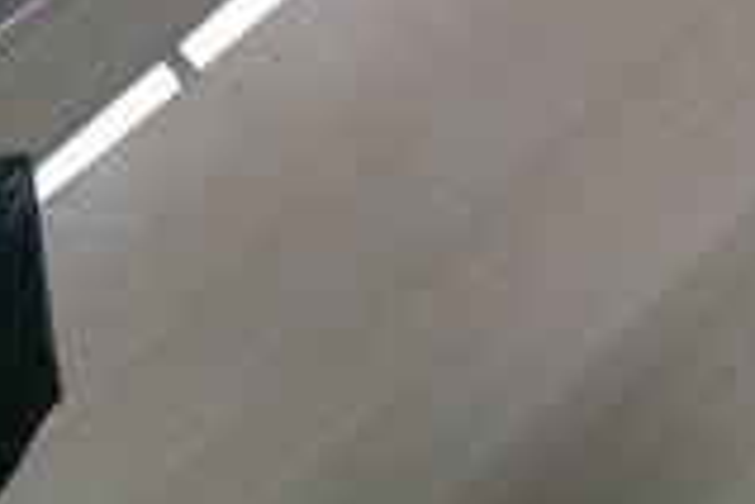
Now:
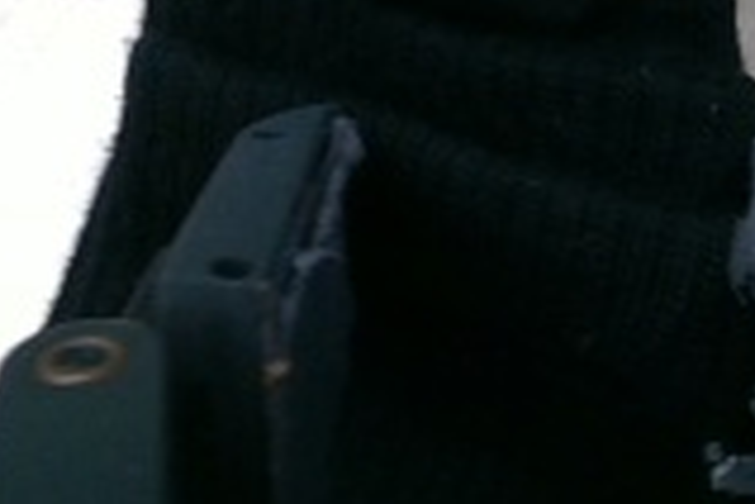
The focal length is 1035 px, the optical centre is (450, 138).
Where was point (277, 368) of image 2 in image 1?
on the gripper
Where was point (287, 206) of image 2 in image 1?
on the gripper
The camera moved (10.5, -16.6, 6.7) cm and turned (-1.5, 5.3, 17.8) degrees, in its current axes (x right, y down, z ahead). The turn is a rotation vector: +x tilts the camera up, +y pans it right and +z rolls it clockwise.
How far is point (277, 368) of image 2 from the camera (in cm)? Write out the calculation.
Same point in image 1: it moves with the camera, so can't triangulate
Depth ≈ 6.7 cm
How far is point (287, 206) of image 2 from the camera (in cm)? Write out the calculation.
Same point in image 1: it moves with the camera, so can't triangulate
Depth ≈ 7.5 cm
